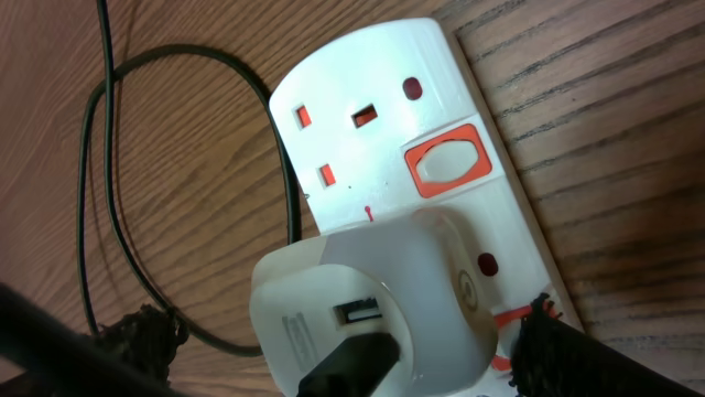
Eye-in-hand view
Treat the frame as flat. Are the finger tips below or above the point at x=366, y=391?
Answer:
above
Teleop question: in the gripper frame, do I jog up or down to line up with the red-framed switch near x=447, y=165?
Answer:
up
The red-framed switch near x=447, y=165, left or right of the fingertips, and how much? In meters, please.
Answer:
right 0.028m
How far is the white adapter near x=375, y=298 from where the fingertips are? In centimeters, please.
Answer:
1.9cm
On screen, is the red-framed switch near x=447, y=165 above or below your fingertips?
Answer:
above
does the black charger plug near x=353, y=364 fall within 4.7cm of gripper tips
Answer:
yes
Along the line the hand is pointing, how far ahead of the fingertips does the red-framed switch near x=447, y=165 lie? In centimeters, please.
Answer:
2.6cm
